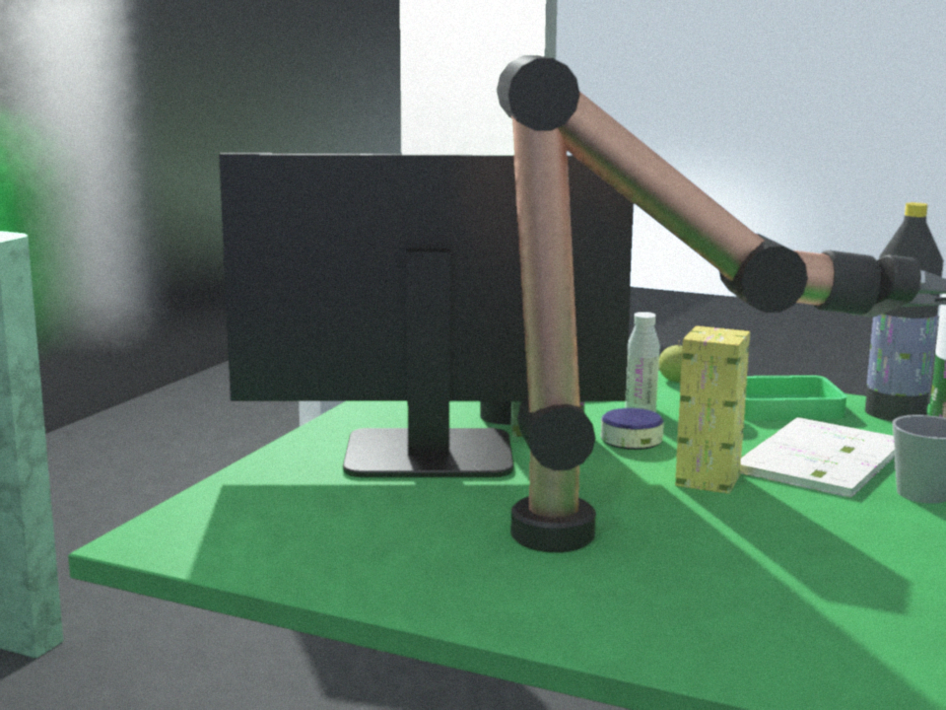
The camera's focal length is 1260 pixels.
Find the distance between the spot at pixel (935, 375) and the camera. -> ~5.2 ft.
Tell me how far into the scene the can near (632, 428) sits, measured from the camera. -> ~5.5 ft.
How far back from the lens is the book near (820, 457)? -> ~5.4 ft.
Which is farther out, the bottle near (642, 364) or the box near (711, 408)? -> The bottle.
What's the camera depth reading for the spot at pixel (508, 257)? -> ~5.3 ft.
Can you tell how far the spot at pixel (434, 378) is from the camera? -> ~5.3 ft.
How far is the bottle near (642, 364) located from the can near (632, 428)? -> ~0.5 ft.
